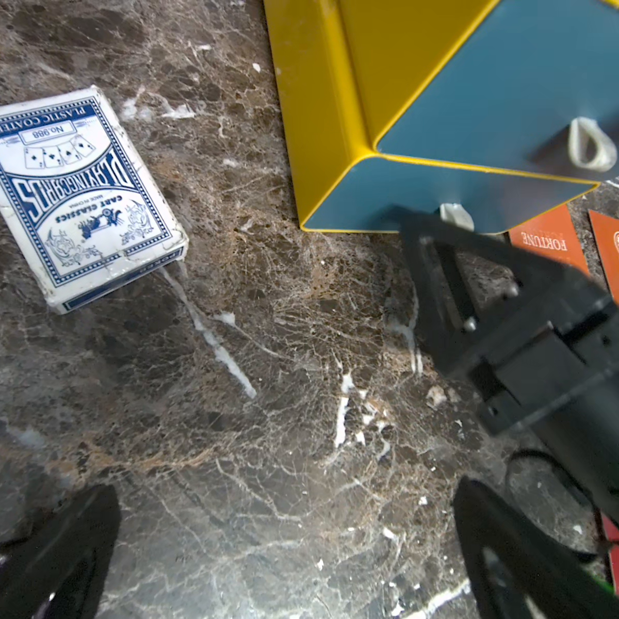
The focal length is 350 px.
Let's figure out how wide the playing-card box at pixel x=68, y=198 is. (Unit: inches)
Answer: 2.6 inches
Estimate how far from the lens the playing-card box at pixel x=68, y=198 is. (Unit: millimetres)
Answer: Around 160 millimetres.
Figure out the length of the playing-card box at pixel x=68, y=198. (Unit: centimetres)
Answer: My estimate is 9.4 centimetres.
